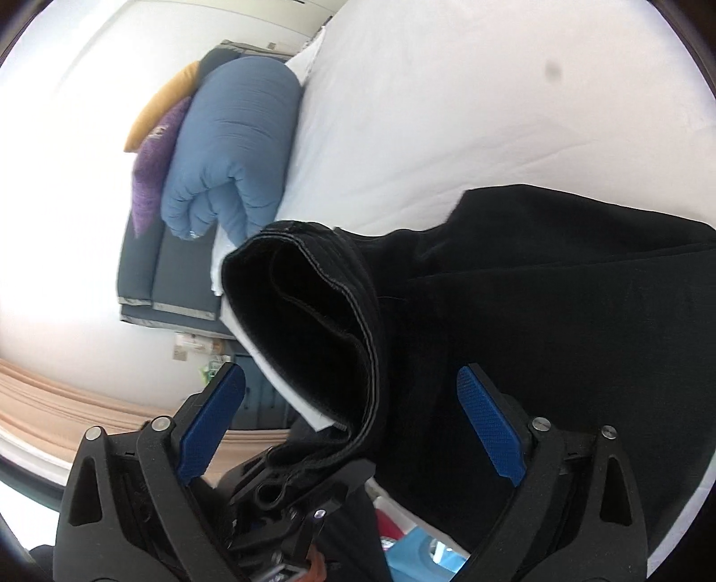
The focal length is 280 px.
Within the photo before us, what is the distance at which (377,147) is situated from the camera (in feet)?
1.382

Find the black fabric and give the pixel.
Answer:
[358, 336]

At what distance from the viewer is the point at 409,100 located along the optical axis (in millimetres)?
353

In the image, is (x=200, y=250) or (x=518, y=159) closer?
(x=518, y=159)

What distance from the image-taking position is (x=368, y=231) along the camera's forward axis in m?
0.411

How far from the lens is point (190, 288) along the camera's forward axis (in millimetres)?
1699

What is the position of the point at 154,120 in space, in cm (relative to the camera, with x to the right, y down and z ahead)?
(-92.5, -80.1, 83.3)

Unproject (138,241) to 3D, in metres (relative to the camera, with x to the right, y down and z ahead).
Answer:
(-1.493, -0.361, 1.465)

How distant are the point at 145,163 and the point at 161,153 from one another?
0.255ft

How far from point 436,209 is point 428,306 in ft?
0.429

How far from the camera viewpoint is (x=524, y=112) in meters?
0.193

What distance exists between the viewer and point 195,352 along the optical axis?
1.953 m

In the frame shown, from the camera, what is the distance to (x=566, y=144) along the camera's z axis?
0.159 meters

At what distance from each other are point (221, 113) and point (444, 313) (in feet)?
3.402

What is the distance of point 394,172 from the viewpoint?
1.227 feet

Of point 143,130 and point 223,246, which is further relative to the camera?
point 223,246

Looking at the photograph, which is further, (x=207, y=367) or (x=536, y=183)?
(x=207, y=367)

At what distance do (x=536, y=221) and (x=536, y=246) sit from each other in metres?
0.021
